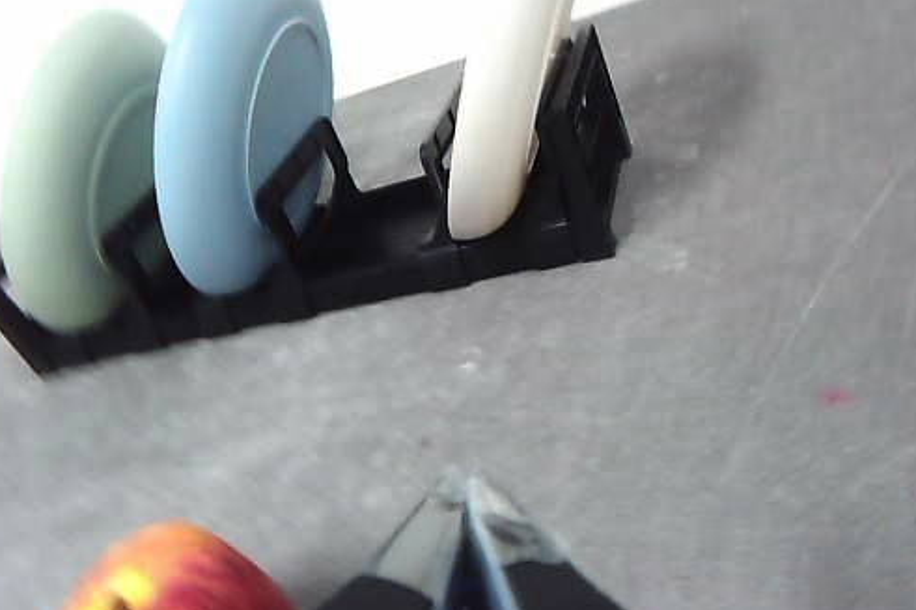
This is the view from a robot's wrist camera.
Q1. Is a leftward sweep from the image centre the one that risks meeting the plate near (247, 75)?
A1. yes

Q2. If I add a logo on one half, which half keeps it off the plate near (247, 75), right or left?
A2. right

